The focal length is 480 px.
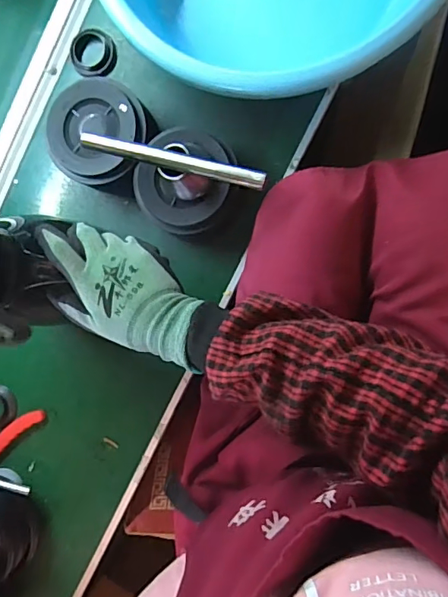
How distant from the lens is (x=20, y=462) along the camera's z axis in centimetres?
65.8

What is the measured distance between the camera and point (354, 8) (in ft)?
1.88

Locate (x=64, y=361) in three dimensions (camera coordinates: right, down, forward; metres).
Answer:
(-0.216, 0.086, 0.642)

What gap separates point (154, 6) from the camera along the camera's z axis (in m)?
0.59

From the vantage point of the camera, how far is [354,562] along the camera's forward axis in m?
0.23

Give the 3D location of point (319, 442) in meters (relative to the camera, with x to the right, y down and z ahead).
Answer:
(0.073, 0.110, 0.364)

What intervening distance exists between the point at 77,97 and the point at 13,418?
429 mm

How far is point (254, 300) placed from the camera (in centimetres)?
37.7

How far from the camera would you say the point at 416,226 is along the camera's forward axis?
0.48 meters

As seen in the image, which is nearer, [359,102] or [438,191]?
[438,191]

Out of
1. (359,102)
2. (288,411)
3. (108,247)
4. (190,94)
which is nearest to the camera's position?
(288,411)

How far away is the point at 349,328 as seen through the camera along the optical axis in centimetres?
35.1

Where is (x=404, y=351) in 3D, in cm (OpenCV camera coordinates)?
(12.4, 3.6, 32.6)

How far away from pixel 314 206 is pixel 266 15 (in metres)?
0.29

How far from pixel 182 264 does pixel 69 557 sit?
1.422 ft

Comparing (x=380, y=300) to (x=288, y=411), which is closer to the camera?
(x=288, y=411)

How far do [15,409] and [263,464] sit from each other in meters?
0.38

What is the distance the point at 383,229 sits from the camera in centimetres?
50.5

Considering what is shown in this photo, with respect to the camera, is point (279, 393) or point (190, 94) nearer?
point (279, 393)

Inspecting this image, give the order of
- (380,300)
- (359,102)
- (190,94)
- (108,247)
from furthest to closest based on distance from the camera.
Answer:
(359,102) > (190,94) > (380,300) > (108,247)

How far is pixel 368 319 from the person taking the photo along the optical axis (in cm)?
53.7

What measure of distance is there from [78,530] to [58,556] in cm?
5.6

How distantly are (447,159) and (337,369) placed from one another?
0.28 meters
